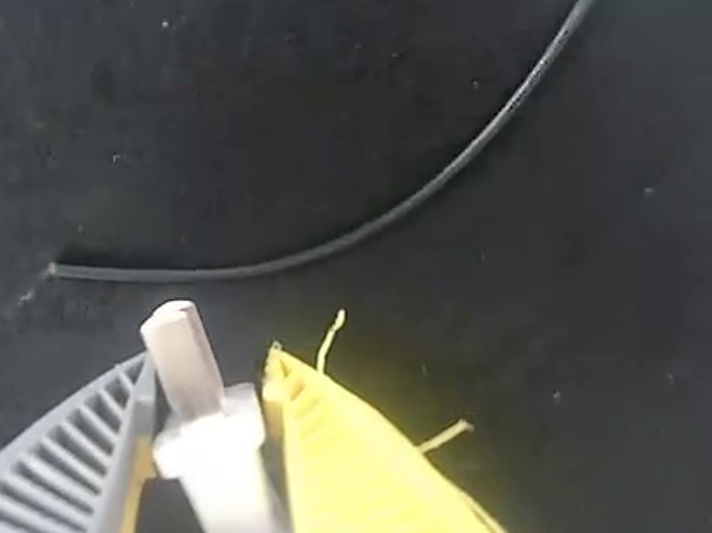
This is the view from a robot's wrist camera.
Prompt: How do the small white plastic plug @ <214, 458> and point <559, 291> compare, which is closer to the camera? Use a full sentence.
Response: When the small white plastic plug @ <214, 458> and point <559, 291> are compared by distance to the camera, the closer is the small white plastic plug @ <214, 458>.

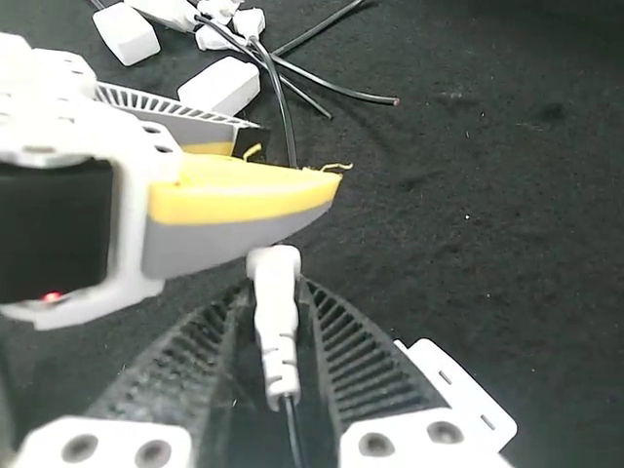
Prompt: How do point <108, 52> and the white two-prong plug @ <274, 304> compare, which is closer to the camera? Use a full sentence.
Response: When point <108, 52> and the white two-prong plug @ <274, 304> are compared by distance to the camera, the closer is the white two-prong plug @ <274, 304>.

